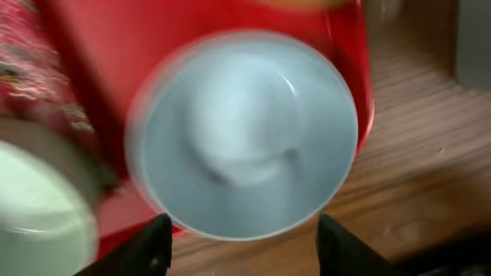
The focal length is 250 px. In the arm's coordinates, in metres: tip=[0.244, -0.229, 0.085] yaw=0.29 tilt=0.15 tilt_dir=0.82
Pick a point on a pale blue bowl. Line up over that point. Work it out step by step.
Pale blue bowl: pixel (242, 133)
Going straight down, the gripper lands at: (228, 139)
Error right in the picture ≈ 0.010 m
Error up in the picture ≈ 0.005 m
Picture right, in the arm's axes = (cos(yaw), sin(yaw)) = (cos(0.29), sin(0.29)) = (0.958, 0.286)
Picture up, in the arm's axes = (-sin(yaw), cos(yaw)) = (-0.286, 0.958)
Move = error right × picture right + error up × picture up = 0.010 × (0.958, 0.286) + 0.005 × (-0.286, 0.958) = (0.008, 0.008) m
Target = tip + move = (0.244, -0.229) + (0.008, 0.008) = (0.252, -0.221) m
Length of the move = √(0.008² + 0.008²) = 0.011 m
Lined up already (within 0.02 m)? 0.011 < 0.02, so yes
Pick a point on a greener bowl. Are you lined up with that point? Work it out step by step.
Greener bowl: pixel (31, 200)
Going straight down, the gripper lands at: (228, 139)
Error right in the picture ≈ -0.139 m
Error up in the picture ≈ -0.038 m
Picture right, in the arm's axes = (cos(yaw), sin(yaw)) = (cos(0.29), sin(0.29)) = (0.958, 0.286)
Picture up, in the arm's axes = (-sin(yaw), cos(yaw)) = (-0.286, 0.958)
Move = error right × picture right + error up × picture up = -0.139 × (0.958, 0.286) + (-0.038) × (-0.286, 0.958) = (-0.122, -0.076) m
Target = tip + move = (0.244, -0.229) + (-0.122, -0.076) = (0.122, -0.305) m
Length of the move = √((-0.122)² + (-0.076)²) = 0.144 m
Lined up (within 0.02 m)? 0.144 ≥ 0.02, so no
